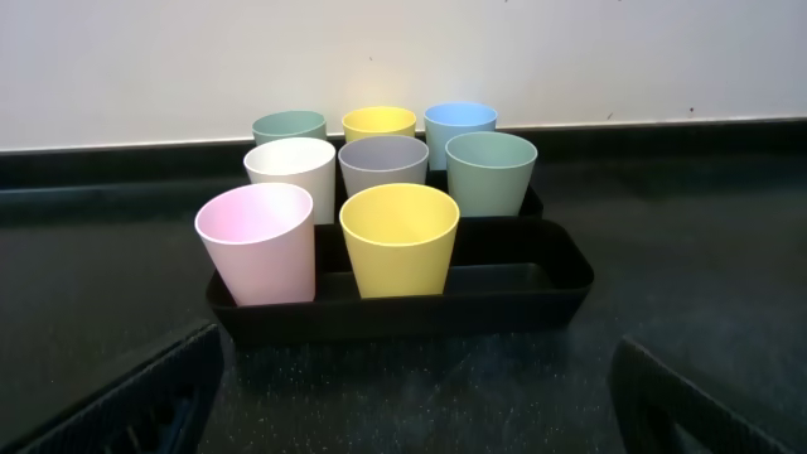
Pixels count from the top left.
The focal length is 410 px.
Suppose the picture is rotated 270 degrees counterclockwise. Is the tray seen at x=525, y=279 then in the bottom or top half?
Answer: bottom
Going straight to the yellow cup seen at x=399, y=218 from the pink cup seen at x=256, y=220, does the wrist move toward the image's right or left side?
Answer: right
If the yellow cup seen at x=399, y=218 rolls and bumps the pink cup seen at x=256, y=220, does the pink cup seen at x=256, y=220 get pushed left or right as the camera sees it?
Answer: left
